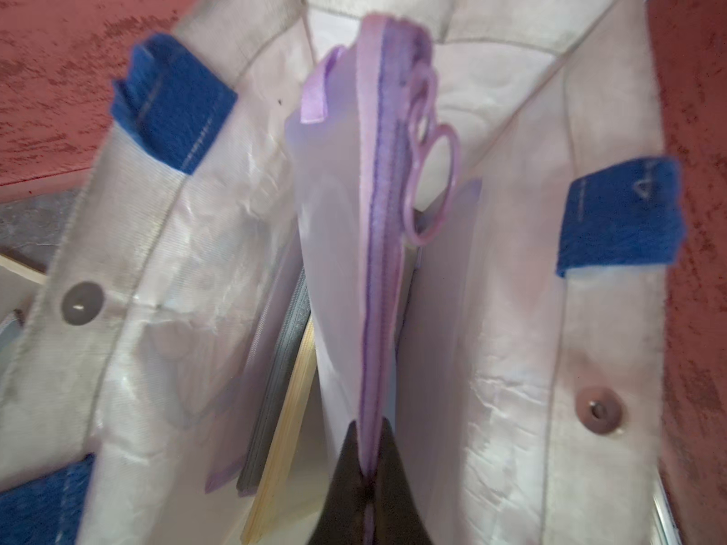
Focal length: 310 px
(1) Distance of the bag walls at (213, 235) from camera < 20 centimetres? (yes/no)
Solution: Yes
(2) Distance of the surface at (480, 417) from camera < 12 centimetres? (yes/no)
Solution: No
(3) Distance of the surface at (148, 198) from camera < 20 centimetres? (yes/no)
Solution: Yes
(4) Distance of the surface at (634, 472) from camera < 4.9 centimetres? (yes/no)
Solution: No
(5) Distance of the surface at (45, 451) from camera < 5 centimetres? (yes/no)
Solution: No
(6) Distance of the surface at (594, 332) from camera < 6.2 centimetres? (yes/no)
Solution: No
(7) The surface at (471, 133) — depth (cm)?
Solution: 19.8 centimetres
